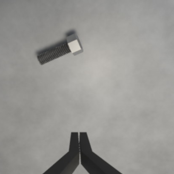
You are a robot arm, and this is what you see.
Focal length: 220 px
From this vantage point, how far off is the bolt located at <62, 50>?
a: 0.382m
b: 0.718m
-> a
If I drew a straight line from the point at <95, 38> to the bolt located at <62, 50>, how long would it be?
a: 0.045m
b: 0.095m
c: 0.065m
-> c
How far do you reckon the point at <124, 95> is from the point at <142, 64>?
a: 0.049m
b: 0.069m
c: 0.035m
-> b
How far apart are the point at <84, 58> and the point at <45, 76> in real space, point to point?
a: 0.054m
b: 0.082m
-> b
